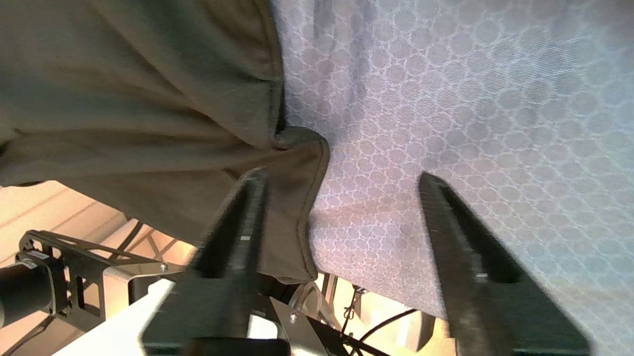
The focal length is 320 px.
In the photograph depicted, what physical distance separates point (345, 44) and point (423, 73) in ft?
0.101

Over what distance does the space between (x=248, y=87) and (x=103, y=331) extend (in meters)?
0.341

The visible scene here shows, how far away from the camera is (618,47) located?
0.285 ft

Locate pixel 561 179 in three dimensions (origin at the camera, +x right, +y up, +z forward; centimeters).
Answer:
(8.5, 0.0, 11.0)

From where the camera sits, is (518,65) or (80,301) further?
(80,301)

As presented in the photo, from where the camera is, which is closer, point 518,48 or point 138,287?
point 518,48

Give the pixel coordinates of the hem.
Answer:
(307,208)

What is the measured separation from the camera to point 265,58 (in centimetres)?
13.1

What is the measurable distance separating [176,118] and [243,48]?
0.053 metres

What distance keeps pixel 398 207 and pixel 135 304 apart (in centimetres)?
37.0

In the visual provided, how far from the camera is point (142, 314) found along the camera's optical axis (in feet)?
1.205

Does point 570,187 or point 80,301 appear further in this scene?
point 80,301

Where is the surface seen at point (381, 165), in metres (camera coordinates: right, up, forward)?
(0.027, 0.006, 0.140)

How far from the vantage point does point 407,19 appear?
10.7 centimetres

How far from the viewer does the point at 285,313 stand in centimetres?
39.0

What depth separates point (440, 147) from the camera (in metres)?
0.126

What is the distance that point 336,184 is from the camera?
6.15 inches

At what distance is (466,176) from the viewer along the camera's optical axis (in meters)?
0.127
